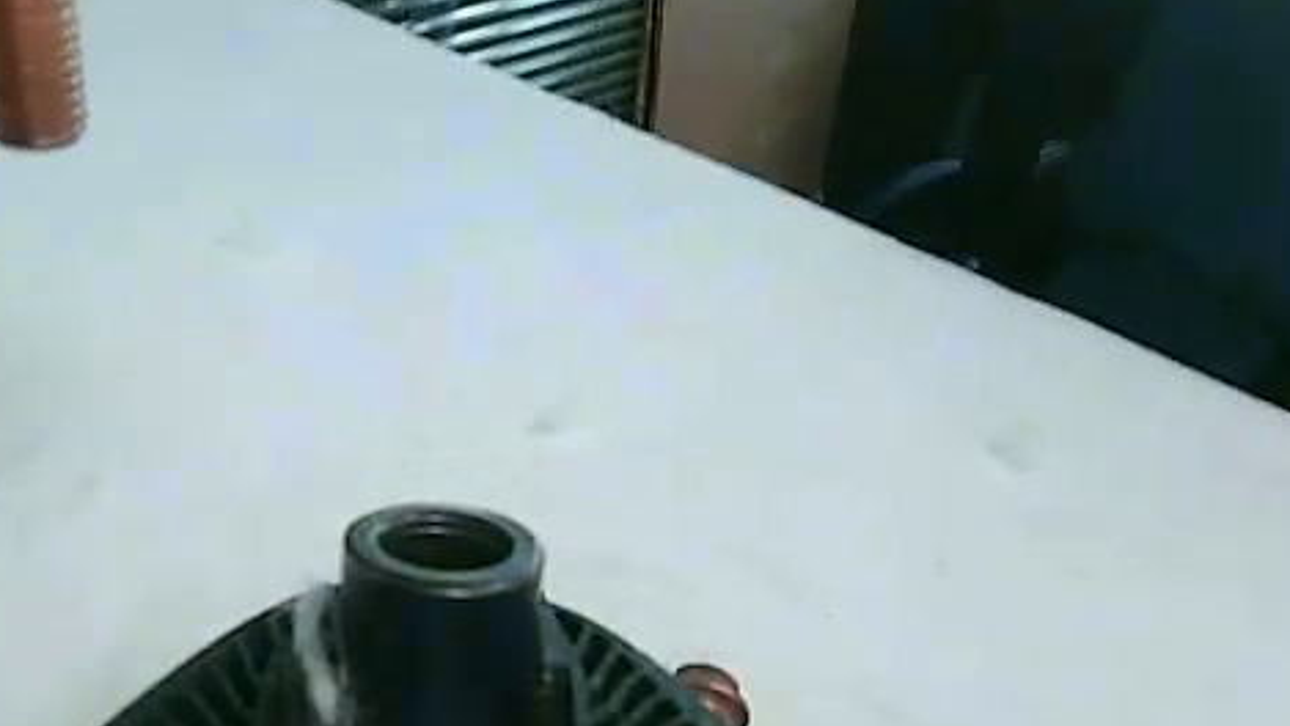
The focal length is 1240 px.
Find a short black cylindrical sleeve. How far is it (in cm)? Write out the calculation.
Position in the image: (444, 691)
Edge pixels: (346, 705), (530, 715)
Apparent size = √((530 − 346)² + (715 − 705)²) = 184 px
Real size ≈ 1.8 cm
Depth = focal length × real size / apparent size = 1240 × 1.8 / 184 = 12.1 cm
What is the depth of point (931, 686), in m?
0.301
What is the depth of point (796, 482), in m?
0.354
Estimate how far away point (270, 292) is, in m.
0.391
